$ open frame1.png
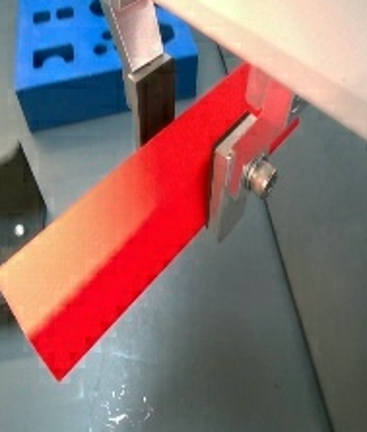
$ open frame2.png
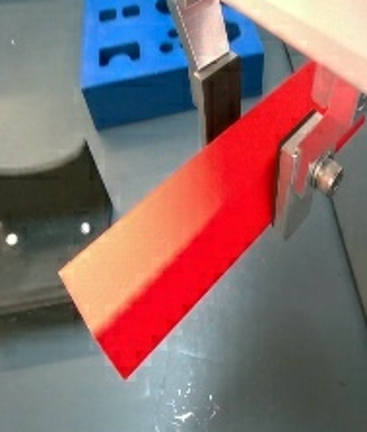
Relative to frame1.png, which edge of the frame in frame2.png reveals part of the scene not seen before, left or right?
left
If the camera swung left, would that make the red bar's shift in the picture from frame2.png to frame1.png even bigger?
no
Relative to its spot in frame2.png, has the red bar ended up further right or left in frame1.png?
left
